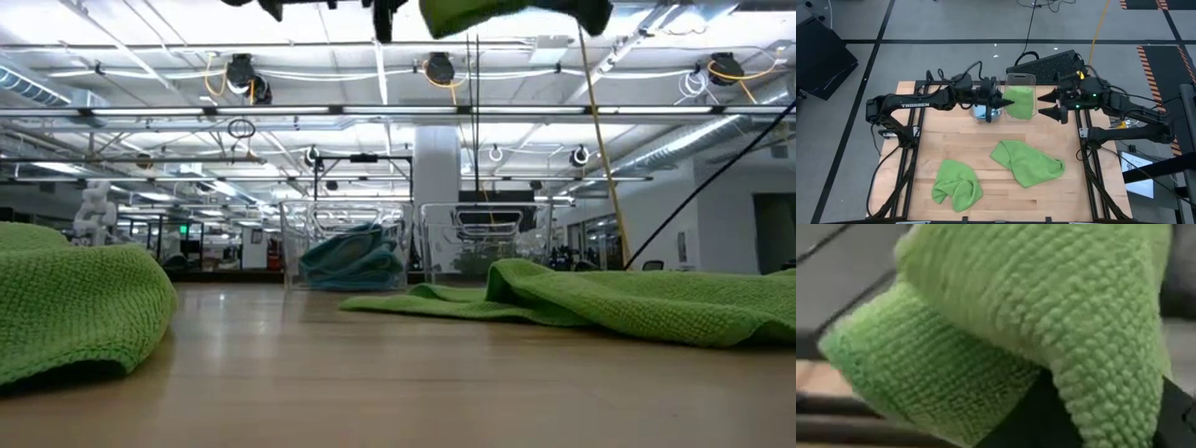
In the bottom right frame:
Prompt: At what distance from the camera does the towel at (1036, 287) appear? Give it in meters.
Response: 0.078

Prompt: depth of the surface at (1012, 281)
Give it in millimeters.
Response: 80

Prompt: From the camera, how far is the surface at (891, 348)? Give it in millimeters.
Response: 104

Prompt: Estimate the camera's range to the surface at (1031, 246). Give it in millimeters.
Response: 78

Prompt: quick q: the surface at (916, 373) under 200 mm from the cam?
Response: Yes

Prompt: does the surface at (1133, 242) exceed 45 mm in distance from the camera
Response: Yes

